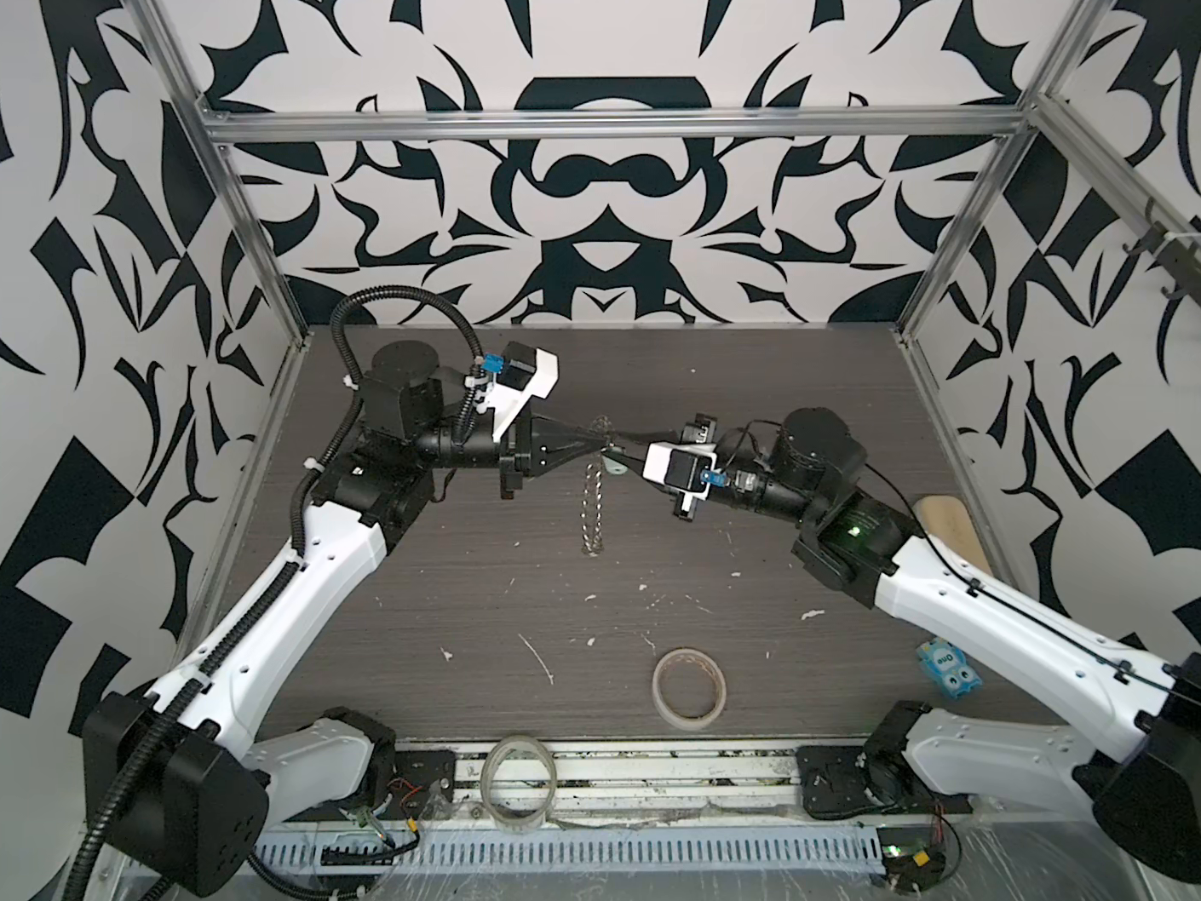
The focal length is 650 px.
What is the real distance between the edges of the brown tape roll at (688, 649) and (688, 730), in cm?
9.5
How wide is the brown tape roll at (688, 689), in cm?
10.0
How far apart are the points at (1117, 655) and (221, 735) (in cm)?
59.2
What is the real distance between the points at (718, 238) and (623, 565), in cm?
58.2
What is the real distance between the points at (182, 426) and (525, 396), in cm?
64.7
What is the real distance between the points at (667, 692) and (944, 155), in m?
0.90
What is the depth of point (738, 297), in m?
1.23
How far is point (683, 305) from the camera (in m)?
1.24
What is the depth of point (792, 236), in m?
1.13
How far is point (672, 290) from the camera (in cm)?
121.8
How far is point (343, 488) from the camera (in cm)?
54.1
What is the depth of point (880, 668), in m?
0.84
